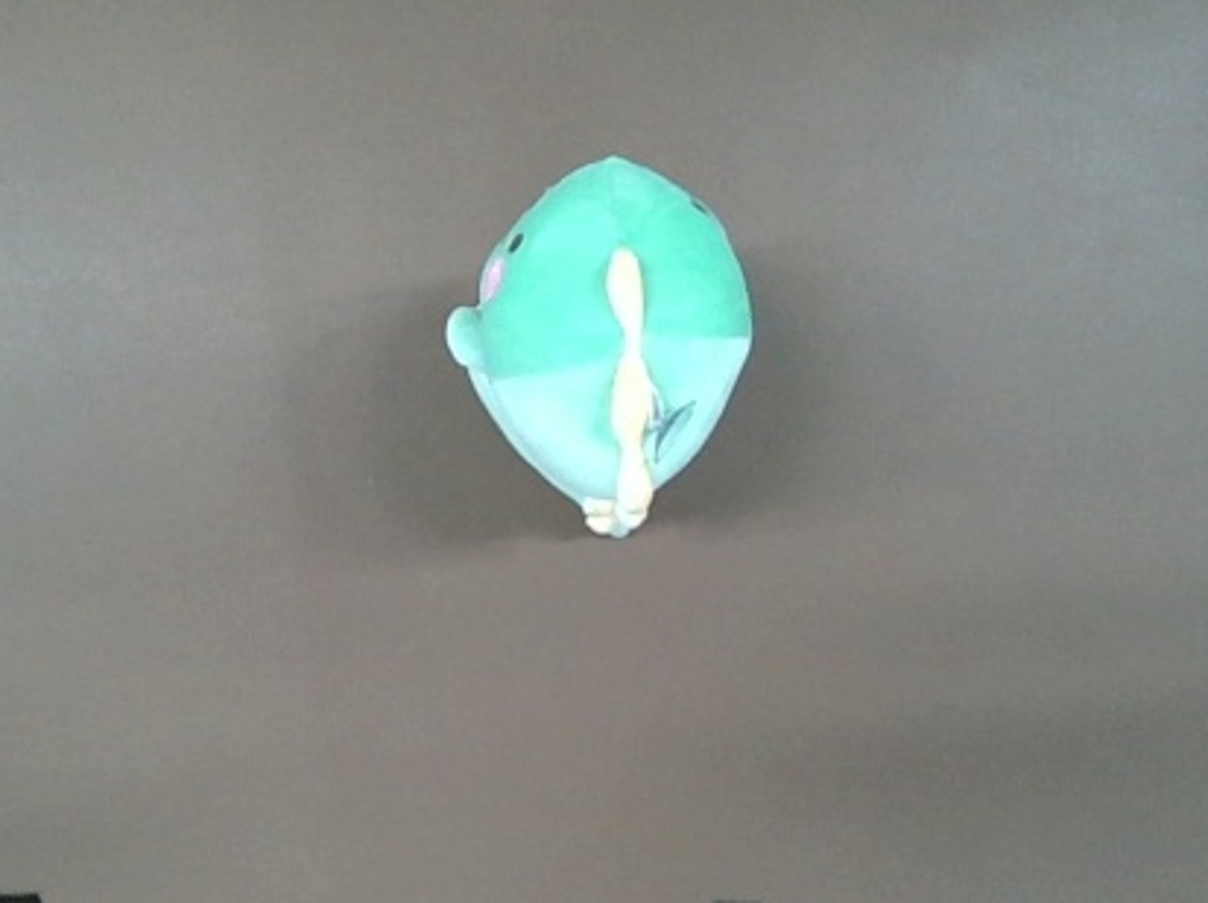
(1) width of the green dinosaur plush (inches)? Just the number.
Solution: 4.4
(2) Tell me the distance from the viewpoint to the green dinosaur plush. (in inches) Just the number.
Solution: 15.8
